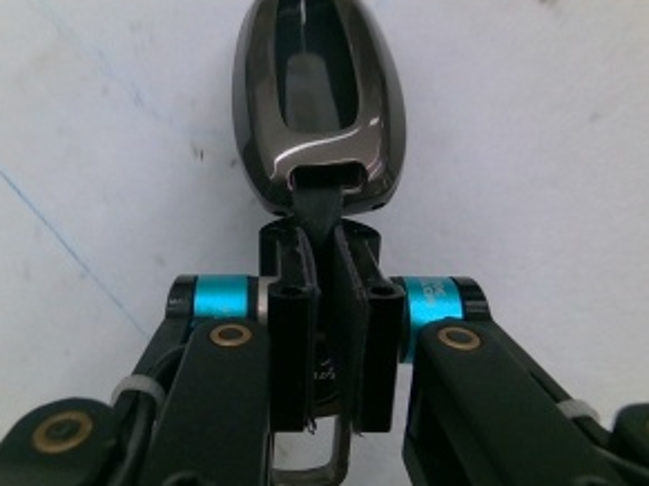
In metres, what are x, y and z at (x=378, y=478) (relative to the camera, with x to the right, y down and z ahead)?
(0.014, 0.066, 0.138)

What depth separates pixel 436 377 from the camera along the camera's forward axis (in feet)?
0.22

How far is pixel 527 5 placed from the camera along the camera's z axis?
6.56 inches

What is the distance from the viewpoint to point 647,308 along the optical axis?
150 millimetres

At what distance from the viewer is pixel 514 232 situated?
15.5 centimetres

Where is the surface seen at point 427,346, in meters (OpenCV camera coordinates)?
(0.015, 0.015, 0.072)

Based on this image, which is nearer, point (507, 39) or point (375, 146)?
point (375, 146)

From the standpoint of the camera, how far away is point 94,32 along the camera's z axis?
170 mm

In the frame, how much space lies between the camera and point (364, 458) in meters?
0.14

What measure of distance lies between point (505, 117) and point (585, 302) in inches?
2.41

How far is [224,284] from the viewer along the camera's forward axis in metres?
0.09

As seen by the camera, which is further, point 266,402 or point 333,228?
point 333,228

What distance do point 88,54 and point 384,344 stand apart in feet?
0.51

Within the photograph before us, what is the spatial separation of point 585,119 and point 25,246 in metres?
0.19

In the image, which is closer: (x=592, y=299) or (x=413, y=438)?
(x=413, y=438)

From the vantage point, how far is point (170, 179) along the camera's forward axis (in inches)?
6.30
